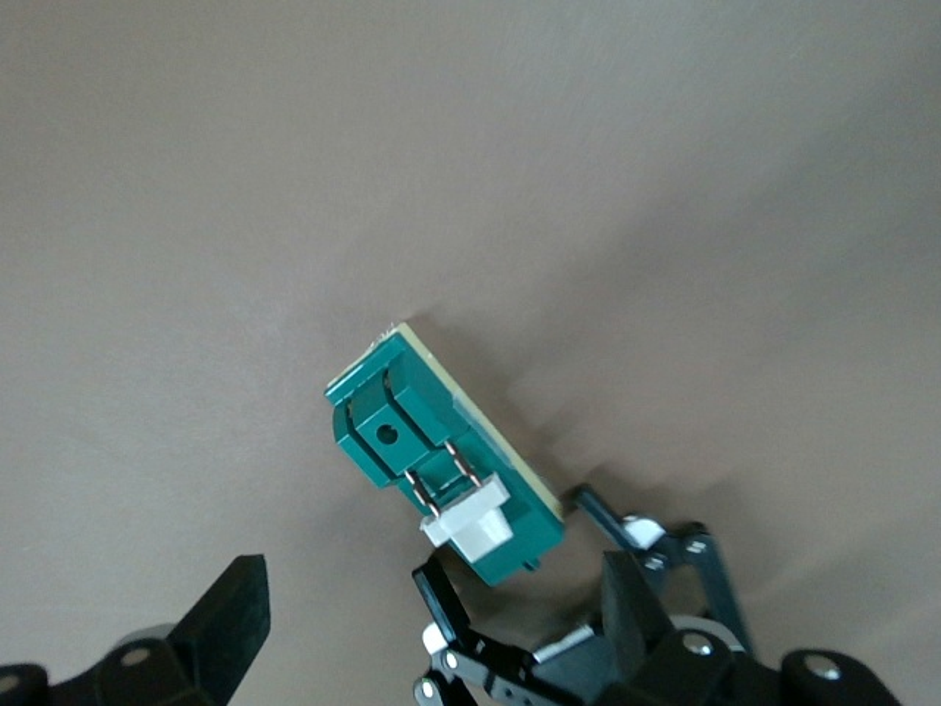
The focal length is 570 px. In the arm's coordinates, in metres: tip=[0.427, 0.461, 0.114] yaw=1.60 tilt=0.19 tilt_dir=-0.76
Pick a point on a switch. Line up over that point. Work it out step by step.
Switch: pixel (441, 456)
Where the gripper would land: (472, 448)
Error right in the image ≈ -0.013 m
Error up in the image ≈ -0.004 m
Image right, in the arm's axes = (cos(yaw), sin(yaw)) = (cos(1.60), sin(1.60)) = (-0.029, 1.000)
Image up, in the arm's axes = (-sin(yaw), cos(yaw)) = (-1.000, -0.029)
Move = error right × image right + error up × image up = -0.013 × (-0.029, 1.000) + (-0.004) × (-1.000, -0.029) = (0.004, -0.013) m
Target = tip + move = (0.427, 0.461) + (0.004, -0.013) = (0.431, 0.448) m
Distance to move = √(0.004² + (-0.013)²) = 0.014 m
Lined up before moving (within 0.02 m)? 0.014 < 0.02, so yes
